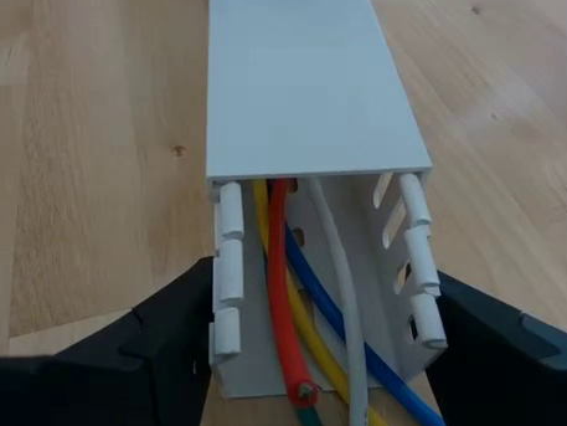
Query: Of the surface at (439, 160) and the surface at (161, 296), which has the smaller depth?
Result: surface at (161, 296)
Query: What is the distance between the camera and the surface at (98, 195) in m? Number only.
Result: 0.134
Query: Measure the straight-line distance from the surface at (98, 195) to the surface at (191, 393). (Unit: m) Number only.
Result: 0.081
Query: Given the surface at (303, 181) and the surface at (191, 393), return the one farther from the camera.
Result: surface at (303, 181)
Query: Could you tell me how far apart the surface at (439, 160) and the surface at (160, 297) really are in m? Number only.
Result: 0.113
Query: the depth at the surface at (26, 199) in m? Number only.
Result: 0.132
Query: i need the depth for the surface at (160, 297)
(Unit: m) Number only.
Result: 0.083
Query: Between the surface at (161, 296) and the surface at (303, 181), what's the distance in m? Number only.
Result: 0.068
